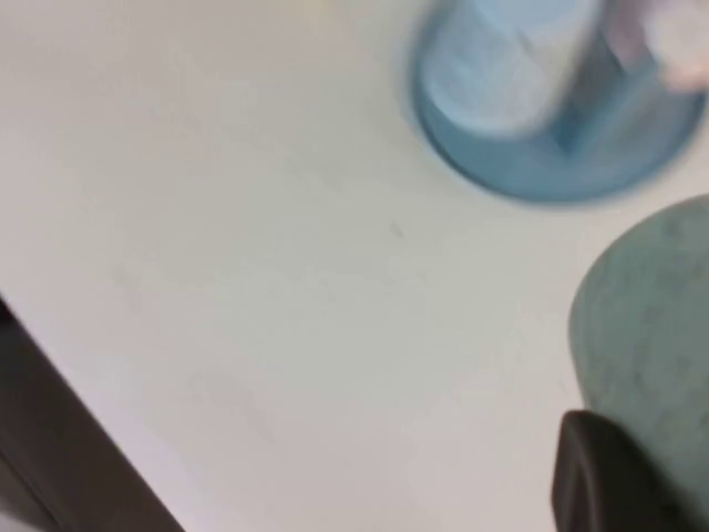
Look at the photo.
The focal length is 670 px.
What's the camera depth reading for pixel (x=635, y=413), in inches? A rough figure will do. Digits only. 4
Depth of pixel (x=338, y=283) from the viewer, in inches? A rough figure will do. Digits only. 16
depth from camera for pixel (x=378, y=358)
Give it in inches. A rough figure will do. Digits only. 15
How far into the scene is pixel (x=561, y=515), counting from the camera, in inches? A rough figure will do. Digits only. 4
